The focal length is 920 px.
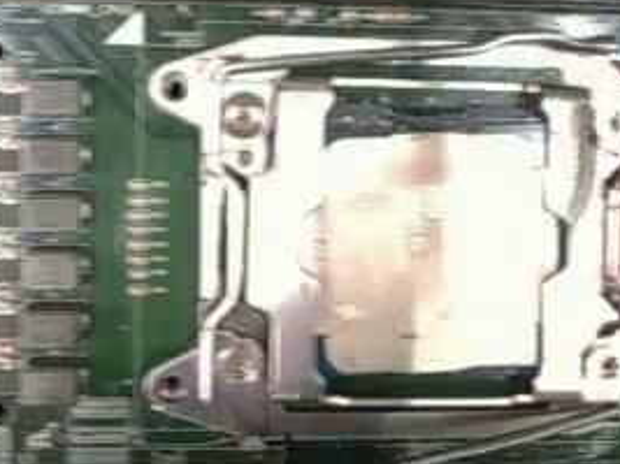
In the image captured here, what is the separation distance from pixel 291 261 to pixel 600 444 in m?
0.073

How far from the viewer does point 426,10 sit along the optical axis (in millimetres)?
172

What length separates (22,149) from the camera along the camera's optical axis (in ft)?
0.533

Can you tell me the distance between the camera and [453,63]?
173mm

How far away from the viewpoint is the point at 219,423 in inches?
6.98

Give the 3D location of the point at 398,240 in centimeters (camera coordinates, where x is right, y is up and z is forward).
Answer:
(1.6, -0.1, 17.0)

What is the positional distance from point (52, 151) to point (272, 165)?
0.130 ft

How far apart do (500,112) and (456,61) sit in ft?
0.042

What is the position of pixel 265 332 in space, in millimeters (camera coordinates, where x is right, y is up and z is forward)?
(-8, -18, 174)

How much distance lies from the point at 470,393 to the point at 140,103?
3.23 inches

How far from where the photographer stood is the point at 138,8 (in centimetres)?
16.6

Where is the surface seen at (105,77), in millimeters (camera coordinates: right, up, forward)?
(-38, 29, 167)

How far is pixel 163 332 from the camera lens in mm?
175

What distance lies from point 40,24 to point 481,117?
8.4 cm

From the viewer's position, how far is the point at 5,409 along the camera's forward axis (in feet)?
0.571

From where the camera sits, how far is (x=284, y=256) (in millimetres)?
169

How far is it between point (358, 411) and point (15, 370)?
2.53 inches

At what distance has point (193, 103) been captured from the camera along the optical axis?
0.553 ft
